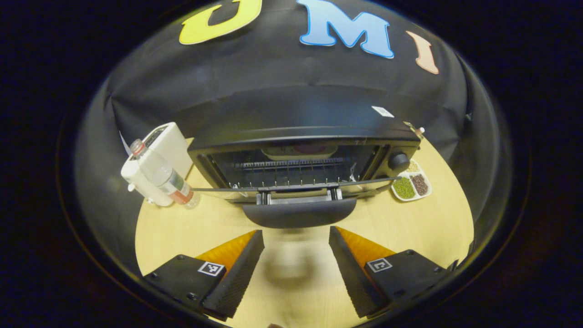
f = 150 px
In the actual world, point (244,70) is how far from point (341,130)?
Approximately 44.8 centimetres.

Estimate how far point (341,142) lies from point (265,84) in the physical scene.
Approximately 43.8 centimetres.

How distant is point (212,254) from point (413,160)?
Approximately 51.6 centimetres.

